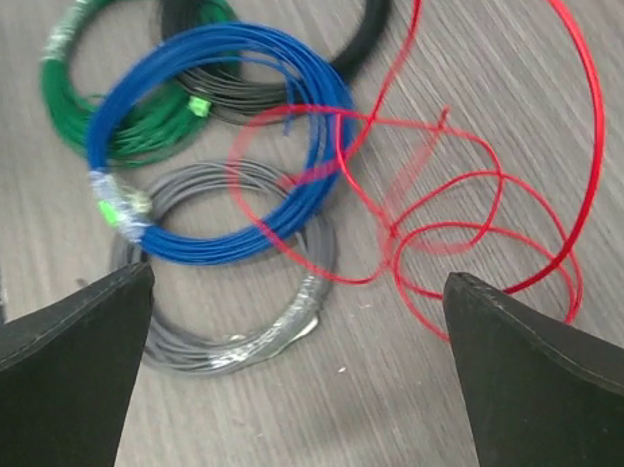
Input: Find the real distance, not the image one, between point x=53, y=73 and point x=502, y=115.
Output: Approximately 27.3 centimetres.
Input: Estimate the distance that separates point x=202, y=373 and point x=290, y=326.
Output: Approximately 4.9 centimetres.
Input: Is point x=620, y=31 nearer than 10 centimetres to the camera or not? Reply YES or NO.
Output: NO.
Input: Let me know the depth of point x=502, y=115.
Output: Approximately 27.1 centimetres.
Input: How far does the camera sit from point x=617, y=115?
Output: Approximately 25.8 centimetres.
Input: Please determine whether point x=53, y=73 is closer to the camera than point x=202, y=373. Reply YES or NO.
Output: NO.
